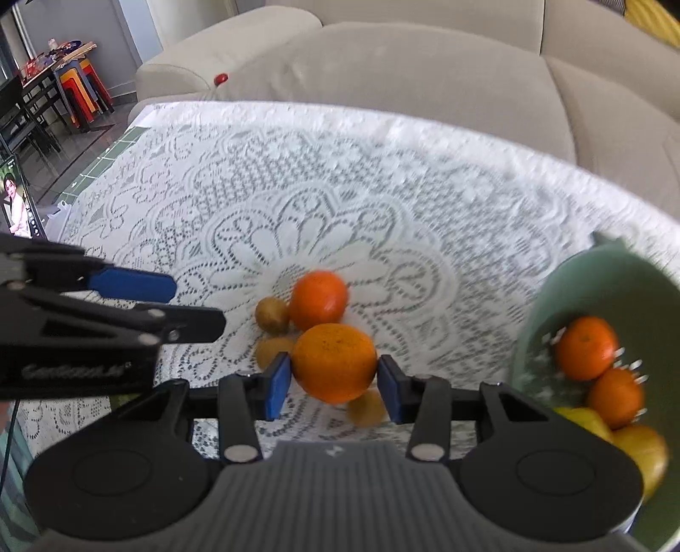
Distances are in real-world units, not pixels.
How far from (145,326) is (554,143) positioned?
53.1 centimetres

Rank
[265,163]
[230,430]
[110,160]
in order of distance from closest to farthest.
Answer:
1. [230,430]
2. [265,163]
3. [110,160]

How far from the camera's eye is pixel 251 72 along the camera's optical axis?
563 mm

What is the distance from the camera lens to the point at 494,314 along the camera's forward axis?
221 mm

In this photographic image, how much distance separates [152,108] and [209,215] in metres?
0.47

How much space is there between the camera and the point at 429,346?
0.706 feet

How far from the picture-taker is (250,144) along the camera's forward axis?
0.38m

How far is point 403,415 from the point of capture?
9.4cm

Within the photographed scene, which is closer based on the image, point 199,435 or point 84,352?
point 84,352

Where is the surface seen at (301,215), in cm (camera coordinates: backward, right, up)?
(-29.4, -3.1, 6.6)

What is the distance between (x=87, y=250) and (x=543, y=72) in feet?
3.12

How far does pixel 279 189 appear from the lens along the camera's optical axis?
0.32 m

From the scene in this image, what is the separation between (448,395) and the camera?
8.4cm

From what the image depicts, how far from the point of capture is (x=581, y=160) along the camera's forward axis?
35.8 centimetres

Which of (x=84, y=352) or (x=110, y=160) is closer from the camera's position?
(x=84, y=352)

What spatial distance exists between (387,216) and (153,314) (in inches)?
8.73

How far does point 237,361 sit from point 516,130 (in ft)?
1.52

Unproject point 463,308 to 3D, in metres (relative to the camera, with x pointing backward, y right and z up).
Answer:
(-0.227, 0.097, -0.017)

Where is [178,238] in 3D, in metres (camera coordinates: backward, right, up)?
(-0.300, -0.161, 0.049)

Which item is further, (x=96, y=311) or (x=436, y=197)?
(x=436, y=197)

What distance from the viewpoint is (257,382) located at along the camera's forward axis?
0.338ft

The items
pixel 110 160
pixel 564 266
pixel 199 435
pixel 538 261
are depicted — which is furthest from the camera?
pixel 110 160
